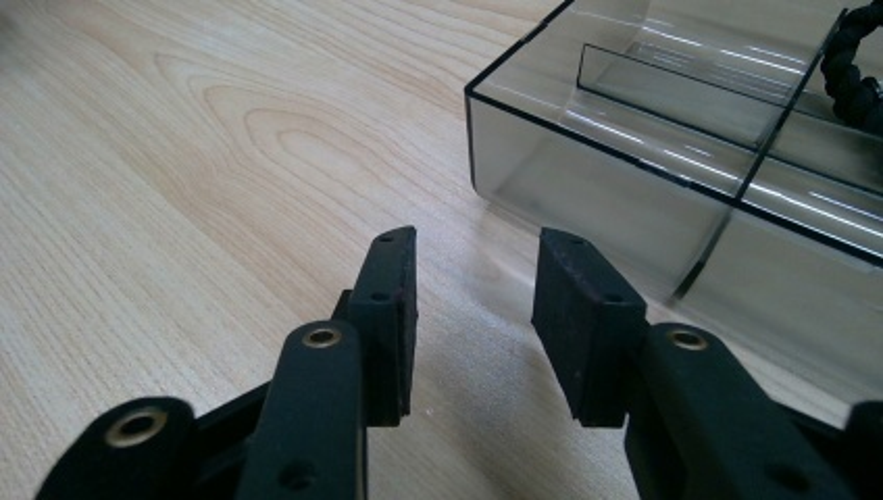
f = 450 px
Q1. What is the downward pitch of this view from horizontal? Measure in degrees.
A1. 55

